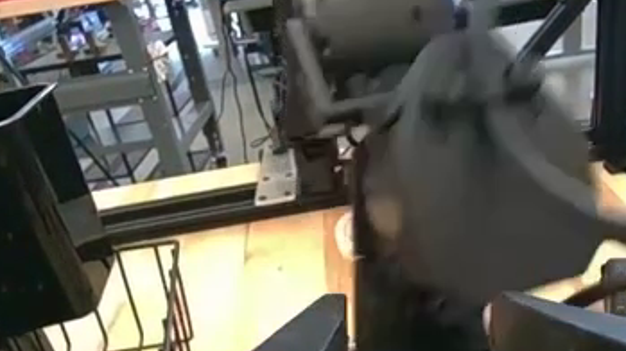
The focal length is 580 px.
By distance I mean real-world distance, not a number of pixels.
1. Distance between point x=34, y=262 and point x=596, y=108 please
0.583 meters.
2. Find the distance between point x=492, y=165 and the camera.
0.156 meters.
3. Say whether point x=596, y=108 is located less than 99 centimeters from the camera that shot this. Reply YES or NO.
YES.
